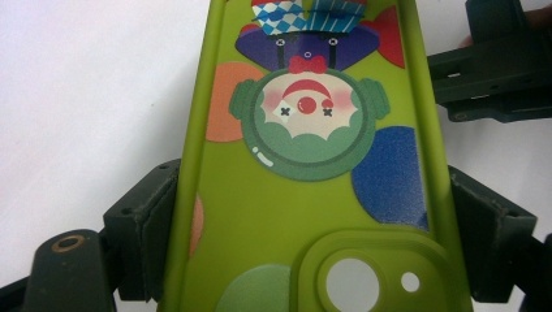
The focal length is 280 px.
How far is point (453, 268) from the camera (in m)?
0.06
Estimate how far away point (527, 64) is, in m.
0.10
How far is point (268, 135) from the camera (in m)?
0.08
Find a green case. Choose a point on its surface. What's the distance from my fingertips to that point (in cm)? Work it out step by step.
Where the fingertips would meet: pixel (300, 174), depth ~ 11.4 cm
Green case: pixel (315, 230), depth ~ 6.9 cm
Ahead = object depth - fingertip depth = 6.9 - 11.4 = -4.5 cm
Right of the fingertips ~ 0.0 cm
Down from the fingertips ~ 1.1 cm
Distance = sqrt(ahead**2 + right**2 + down**2) = sqrt((-4.5)**2 + 0.0**2 + 1.1**2) = 4.6 cm
